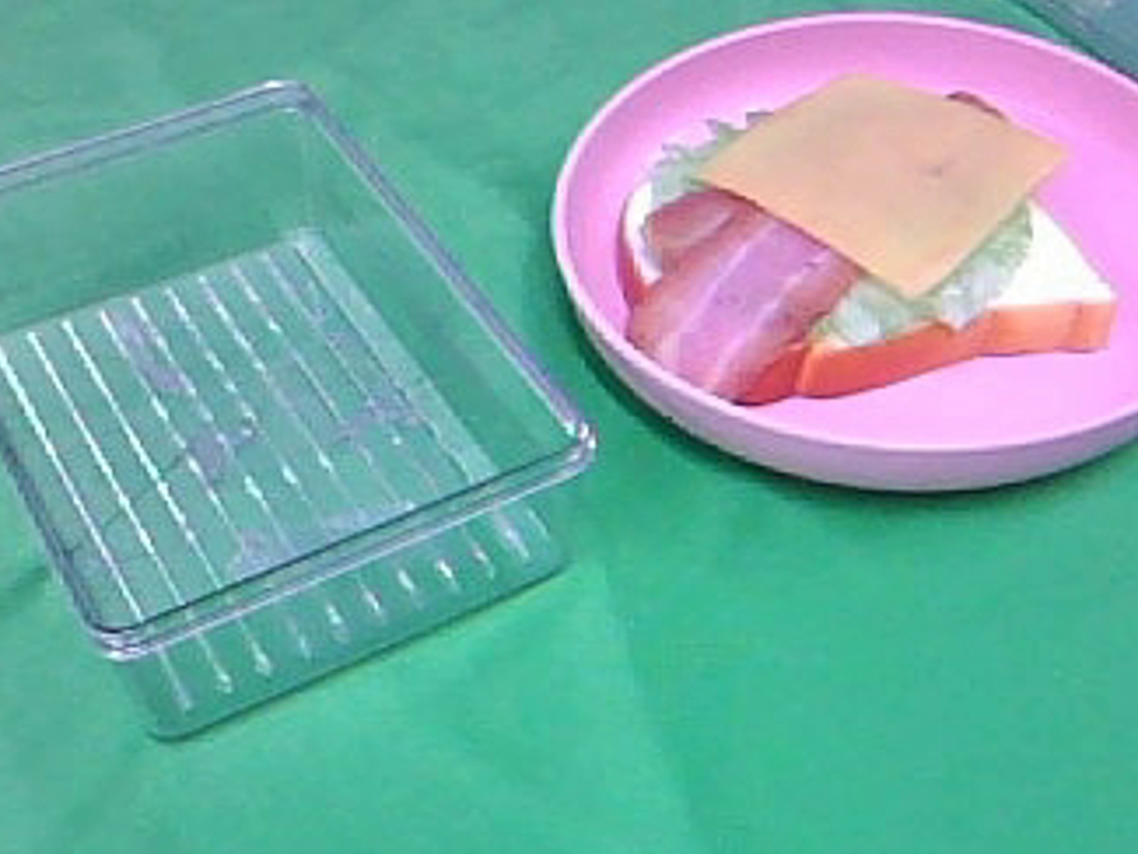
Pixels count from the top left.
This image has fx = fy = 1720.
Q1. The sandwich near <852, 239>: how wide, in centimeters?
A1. Around 13.0 cm, I'd say.

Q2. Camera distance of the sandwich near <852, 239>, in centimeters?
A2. Its depth is about 50.8 cm.

